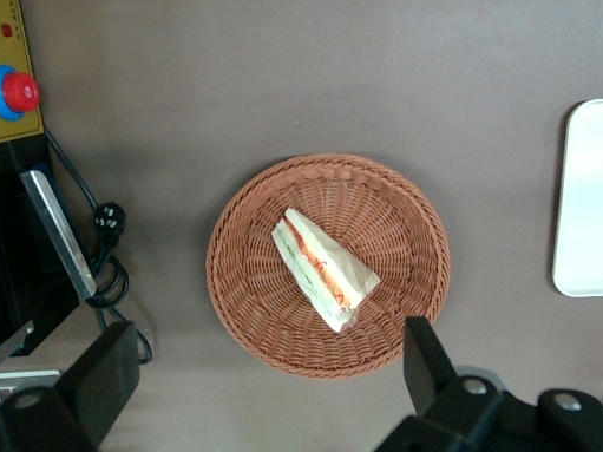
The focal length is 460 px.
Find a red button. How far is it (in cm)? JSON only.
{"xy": [21, 92], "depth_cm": 47.6}
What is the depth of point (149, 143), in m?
0.56
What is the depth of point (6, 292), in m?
0.46
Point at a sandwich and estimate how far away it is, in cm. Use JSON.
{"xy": [323, 269], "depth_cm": 50.5}
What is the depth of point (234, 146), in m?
0.56
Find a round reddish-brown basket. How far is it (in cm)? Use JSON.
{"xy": [255, 316], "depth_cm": 59.2}
